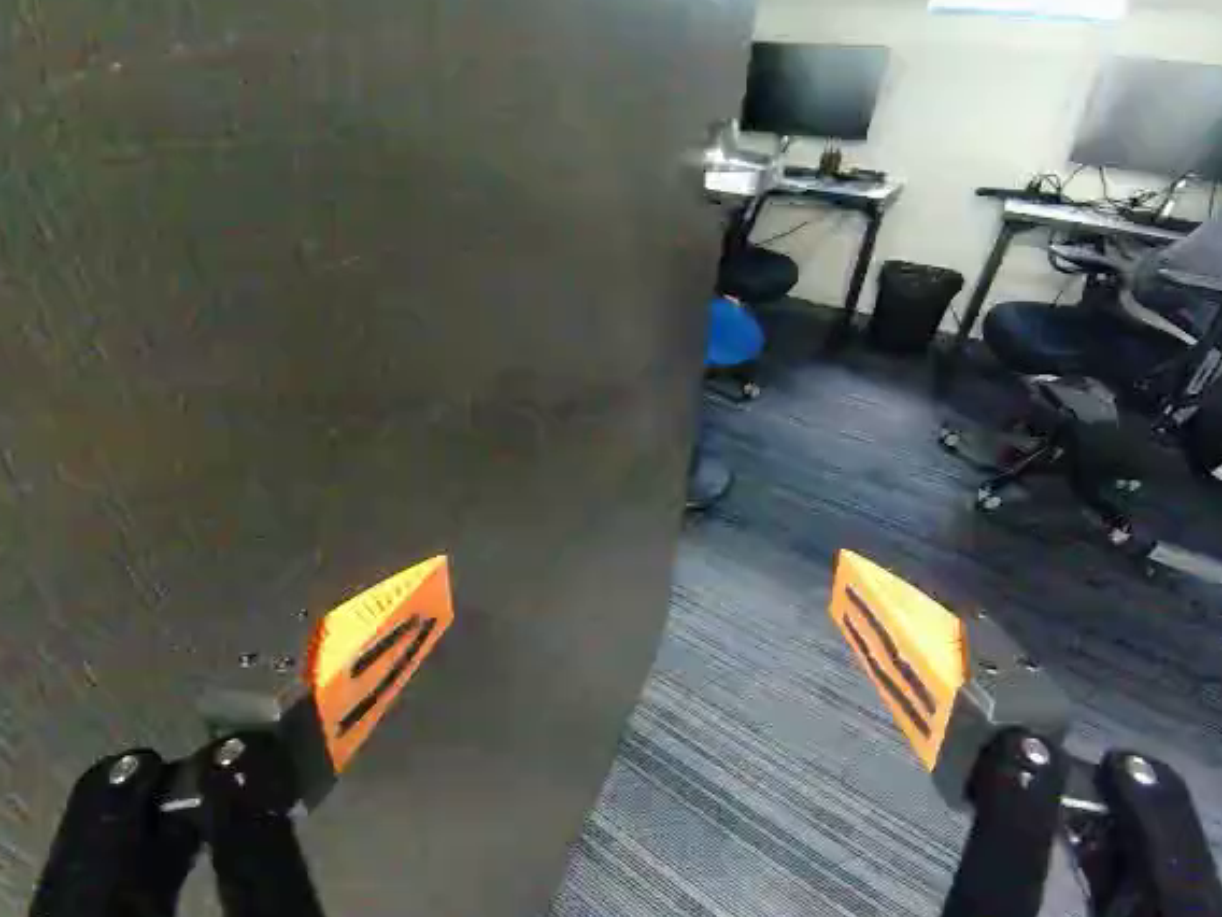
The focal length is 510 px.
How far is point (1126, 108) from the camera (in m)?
1.818
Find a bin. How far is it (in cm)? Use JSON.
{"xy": [915, 293], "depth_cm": 240.9}
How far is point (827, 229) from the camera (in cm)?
272.5
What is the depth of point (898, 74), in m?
2.249
